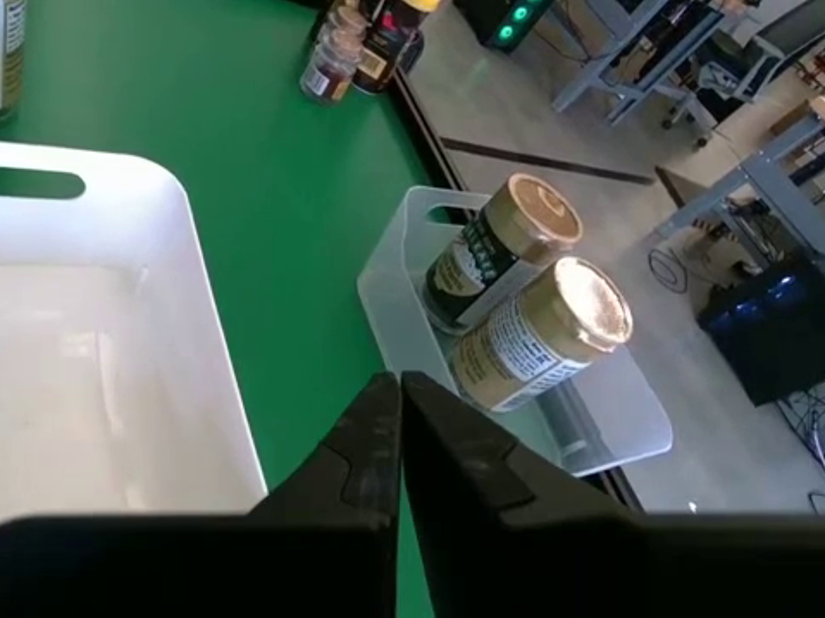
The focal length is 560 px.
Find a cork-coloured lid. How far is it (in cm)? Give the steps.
Location: (550, 214)
Edge pixels: (510, 178), (574, 243)
Span in the image = √((574 − 510)² + (243 − 178)²) = 91 px
True span ≈ 5.6 cm
Distance = focal length × true span ÷ span in the image = 560 × 5.6 ÷ 91 = 34.5 cm
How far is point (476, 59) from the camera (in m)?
2.977
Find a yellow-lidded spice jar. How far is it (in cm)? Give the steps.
Location: (557, 326)
Edge pixels: (510, 299), (566, 377)
Span in the image = √((566 − 510)² + (377 − 299)²) = 96 px
True span ≈ 5.5 cm
Distance = focal length × true span ÷ span in the image = 560 × 5.5 ÷ 96 = 32.1 cm
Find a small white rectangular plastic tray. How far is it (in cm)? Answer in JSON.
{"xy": [18, 388], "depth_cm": 25.8}
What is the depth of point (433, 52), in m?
2.761
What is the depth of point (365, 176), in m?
0.483
